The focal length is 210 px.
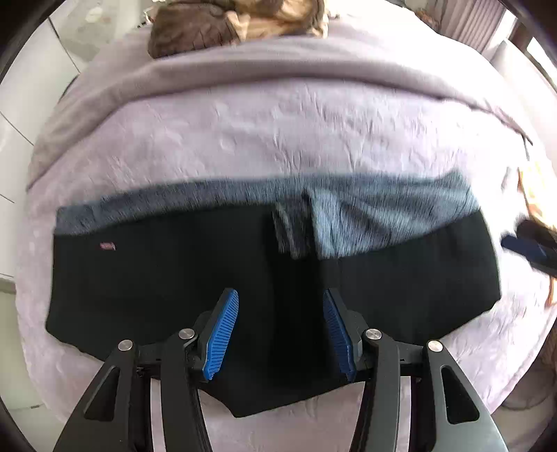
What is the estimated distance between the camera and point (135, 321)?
17.0 cm

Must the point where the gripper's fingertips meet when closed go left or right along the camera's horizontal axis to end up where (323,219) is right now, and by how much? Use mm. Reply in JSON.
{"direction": "right", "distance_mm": 36}

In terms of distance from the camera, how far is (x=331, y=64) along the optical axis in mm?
238

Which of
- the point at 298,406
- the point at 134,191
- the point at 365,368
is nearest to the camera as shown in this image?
the point at 365,368

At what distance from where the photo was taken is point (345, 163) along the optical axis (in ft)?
0.72

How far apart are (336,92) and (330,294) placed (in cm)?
27.5

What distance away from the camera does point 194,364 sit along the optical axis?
65mm

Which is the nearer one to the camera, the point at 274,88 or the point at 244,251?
the point at 244,251

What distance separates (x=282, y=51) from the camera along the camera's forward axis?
0.24 meters

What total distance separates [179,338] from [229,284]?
10.2 centimetres

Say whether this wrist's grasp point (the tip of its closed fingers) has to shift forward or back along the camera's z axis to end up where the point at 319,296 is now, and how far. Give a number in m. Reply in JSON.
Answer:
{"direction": "forward", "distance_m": 0.029}

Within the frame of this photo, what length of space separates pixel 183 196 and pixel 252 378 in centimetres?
18.1

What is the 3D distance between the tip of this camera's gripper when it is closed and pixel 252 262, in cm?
5.5

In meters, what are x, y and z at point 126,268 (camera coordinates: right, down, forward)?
(-0.166, 0.035, 0.188)

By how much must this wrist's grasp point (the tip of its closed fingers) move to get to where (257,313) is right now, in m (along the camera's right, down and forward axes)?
(-0.018, 0.028, 0.036)

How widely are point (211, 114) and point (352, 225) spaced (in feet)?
0.74

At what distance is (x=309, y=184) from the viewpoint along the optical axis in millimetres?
199

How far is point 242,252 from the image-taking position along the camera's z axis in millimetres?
182

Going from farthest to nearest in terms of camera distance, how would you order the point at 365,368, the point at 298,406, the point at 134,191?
the point at 134,191, the point at 298,406, the point at 365,368

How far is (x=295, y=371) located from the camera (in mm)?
152

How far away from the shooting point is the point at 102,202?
0.20 meters

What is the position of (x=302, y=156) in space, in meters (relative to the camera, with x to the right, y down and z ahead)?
(0.025, -0.086, 0.221)

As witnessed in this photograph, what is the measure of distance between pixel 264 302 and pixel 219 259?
0.179 feet

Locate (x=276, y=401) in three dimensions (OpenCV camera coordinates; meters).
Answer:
(-0.003, 0.143, 0.145)

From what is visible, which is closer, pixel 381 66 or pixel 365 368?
pixel 365 368
